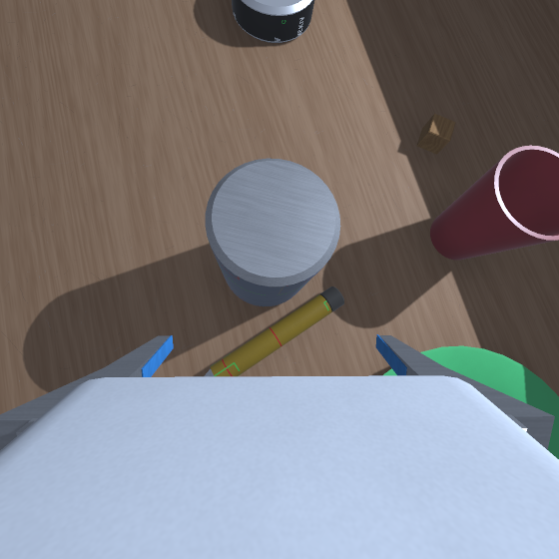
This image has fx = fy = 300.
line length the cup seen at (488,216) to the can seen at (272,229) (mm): 160
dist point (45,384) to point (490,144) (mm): 470
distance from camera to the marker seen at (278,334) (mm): 236
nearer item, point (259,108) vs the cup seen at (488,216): cup seen at (488,216)
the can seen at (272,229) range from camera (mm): 156
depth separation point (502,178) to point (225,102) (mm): 57
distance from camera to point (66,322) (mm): 241
